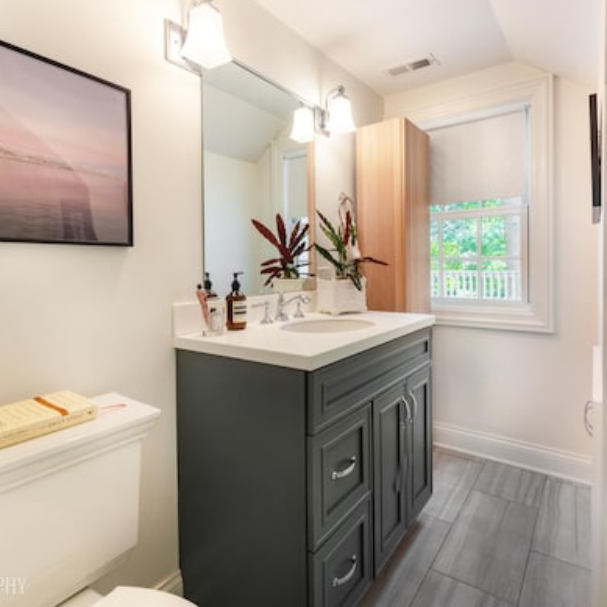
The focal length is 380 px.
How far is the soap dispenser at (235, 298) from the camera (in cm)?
146.5
